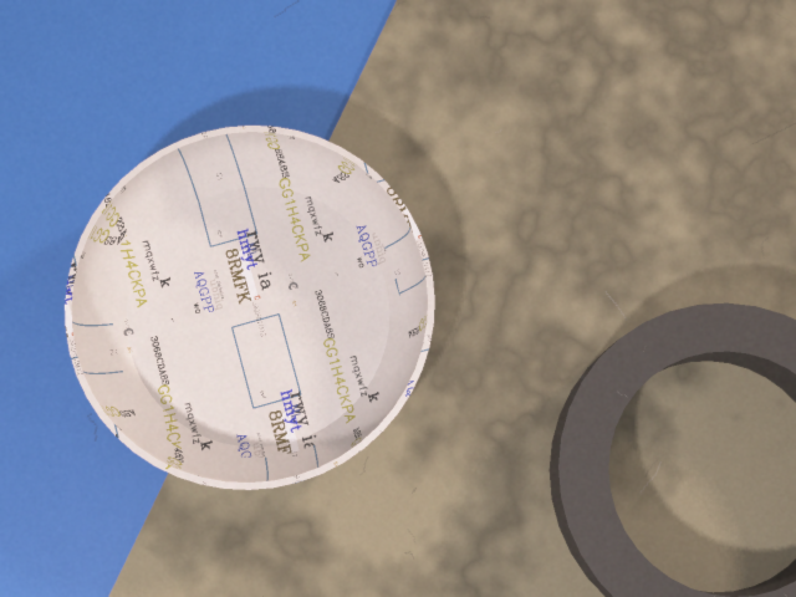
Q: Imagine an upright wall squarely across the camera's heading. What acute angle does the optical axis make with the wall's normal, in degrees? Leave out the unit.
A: 80
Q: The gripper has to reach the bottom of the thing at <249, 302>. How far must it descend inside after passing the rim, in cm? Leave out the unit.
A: 2.3
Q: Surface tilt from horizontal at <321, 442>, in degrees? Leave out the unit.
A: 45
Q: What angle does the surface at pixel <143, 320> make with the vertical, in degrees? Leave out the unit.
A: 90
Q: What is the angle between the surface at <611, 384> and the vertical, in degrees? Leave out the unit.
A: 90
